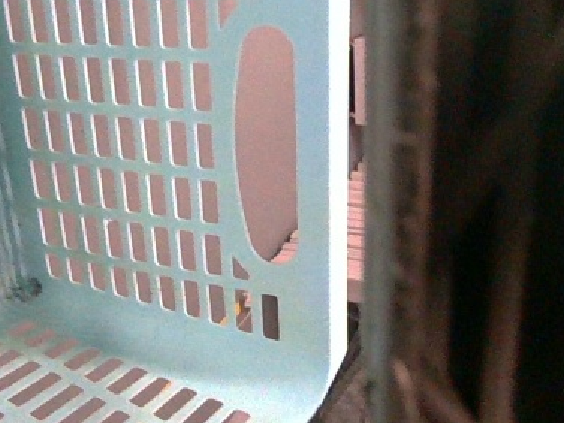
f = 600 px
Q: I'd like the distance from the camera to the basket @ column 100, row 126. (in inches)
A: 12.2 inches
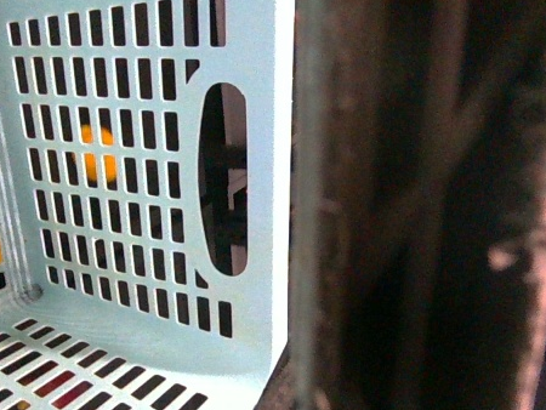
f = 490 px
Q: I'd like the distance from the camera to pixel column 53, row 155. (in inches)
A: 13.0 inches
